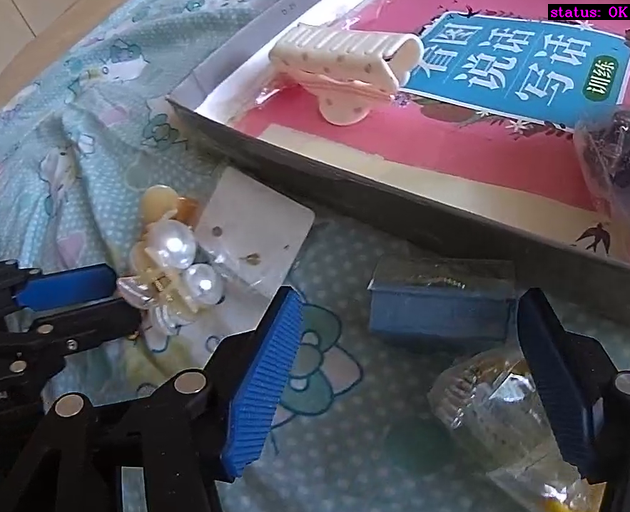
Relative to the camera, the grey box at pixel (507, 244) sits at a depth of 11.3 centimetres.
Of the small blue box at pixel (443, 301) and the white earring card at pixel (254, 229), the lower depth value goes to the small blue box.
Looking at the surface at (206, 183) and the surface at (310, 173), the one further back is the surface at (206, 183).
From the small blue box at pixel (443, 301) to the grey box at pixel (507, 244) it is 2.5 centimetres.
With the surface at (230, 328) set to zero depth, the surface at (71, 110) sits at 18.1 centimetres.
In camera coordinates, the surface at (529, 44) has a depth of 18.6 centimetres.
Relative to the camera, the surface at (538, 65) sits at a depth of 17.8 centimetres.
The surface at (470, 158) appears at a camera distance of 16.7 centimetres.
